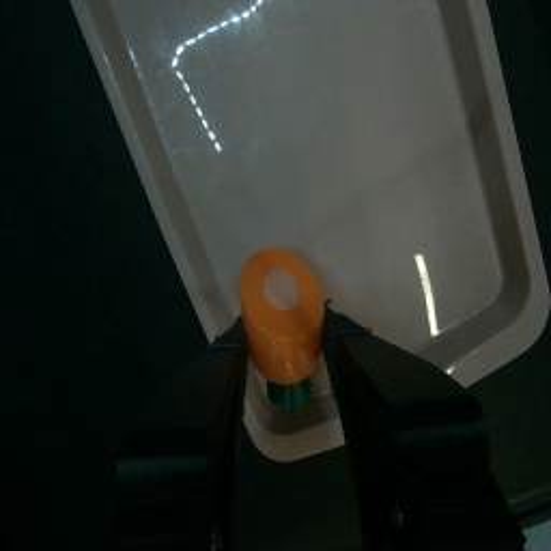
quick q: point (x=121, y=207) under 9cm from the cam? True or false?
false
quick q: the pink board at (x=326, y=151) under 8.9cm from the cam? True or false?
false
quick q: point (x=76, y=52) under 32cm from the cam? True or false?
true
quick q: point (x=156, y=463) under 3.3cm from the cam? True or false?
false
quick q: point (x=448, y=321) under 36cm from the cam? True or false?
true
